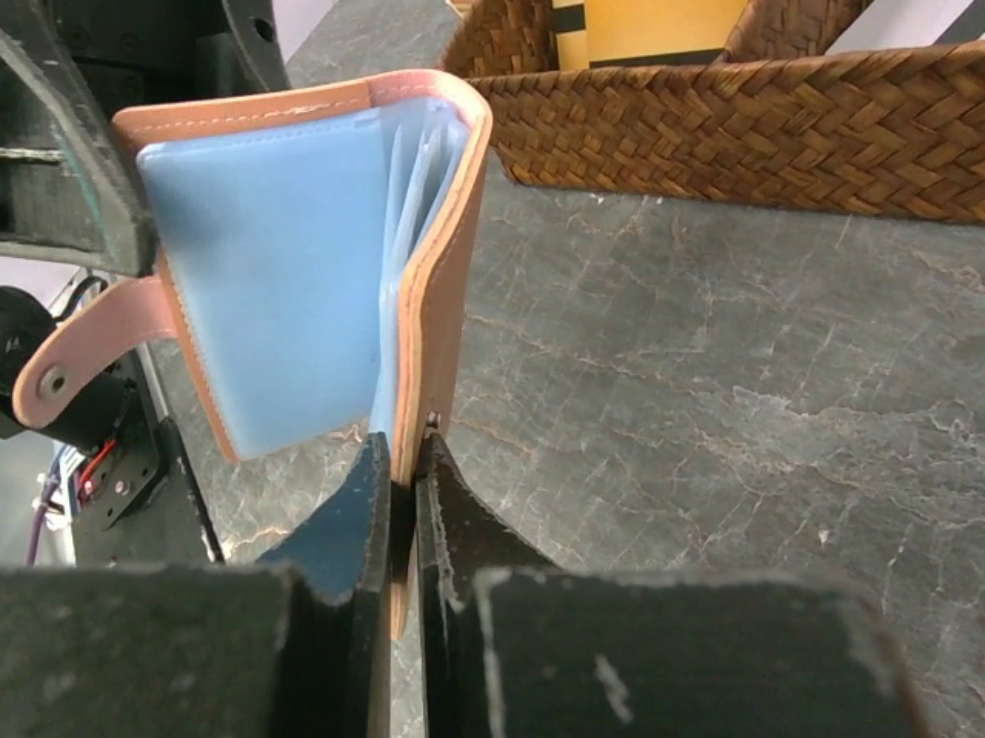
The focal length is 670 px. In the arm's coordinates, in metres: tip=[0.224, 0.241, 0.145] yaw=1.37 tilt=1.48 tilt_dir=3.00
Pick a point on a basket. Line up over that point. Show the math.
Basket: pixel (913, 131)
Going straight down, the gripper lands at: (625, 583)
Error right in the image ≈ 0.130 m
Error up in the image ≈ 0.105 m
Image right, in the arm's axes = (cos(yaw), sin(yaw)) = (cos(1.37), sin(1.37)) = (0.199, 0.980)
Image up, in the arm's axes = (-sin(yaw), cos(yaw)) = (-0.980, 0.199)
Move = error right × image right + error up × image up = 0.130 × (0.199, 0.980) + 0.105 × (-0.980, 0.199) = (-0.077, 0.148) m
New position = tip + move = (0.224, 0.241) + (-0.077, 0.148) = (0.147, 0.389) m
Length of the move = √((-0.077)² + 0.148²) = 0.167 m
Lined up already (within 0.02 m)? 0.167 ≥ 0.02, so no
